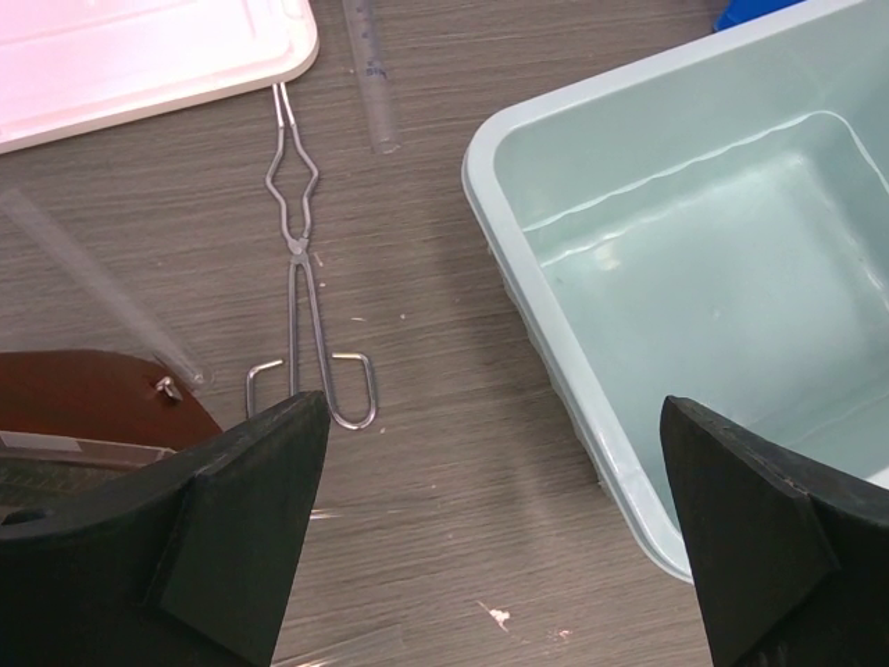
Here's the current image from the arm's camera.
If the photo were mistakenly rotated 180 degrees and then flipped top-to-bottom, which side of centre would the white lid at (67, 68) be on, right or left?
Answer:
Right
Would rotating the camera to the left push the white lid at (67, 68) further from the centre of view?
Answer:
No
